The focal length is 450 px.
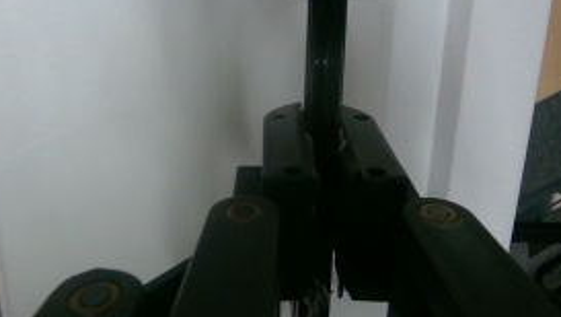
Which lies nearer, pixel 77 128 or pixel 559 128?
pixel 77 128

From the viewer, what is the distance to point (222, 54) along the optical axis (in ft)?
0.61

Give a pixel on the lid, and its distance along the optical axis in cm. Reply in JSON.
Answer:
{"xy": [144, 81], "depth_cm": 18.2}

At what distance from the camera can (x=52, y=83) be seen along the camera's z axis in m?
0.17

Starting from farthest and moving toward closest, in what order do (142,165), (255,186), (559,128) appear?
(559,128) > (142,165) > (255,186)

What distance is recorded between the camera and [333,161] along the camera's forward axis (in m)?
0.10

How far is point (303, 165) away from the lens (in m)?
0.08

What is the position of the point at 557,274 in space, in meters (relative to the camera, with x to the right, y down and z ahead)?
(0.854, 0.356, 1.418)

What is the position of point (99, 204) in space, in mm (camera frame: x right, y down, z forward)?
(-79, 20, 195)

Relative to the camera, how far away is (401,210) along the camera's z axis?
7.7cm

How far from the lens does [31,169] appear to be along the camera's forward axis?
7.20 inches

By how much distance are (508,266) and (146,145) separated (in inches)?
6.18

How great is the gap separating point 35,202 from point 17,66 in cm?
5.8

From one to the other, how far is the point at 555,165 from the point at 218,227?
1436 millimetres

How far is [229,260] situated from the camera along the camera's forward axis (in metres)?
0.06

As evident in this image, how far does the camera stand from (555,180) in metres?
1.29

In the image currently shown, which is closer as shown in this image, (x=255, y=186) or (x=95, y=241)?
(x=255, y=186)

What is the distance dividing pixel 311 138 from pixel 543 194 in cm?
141.2
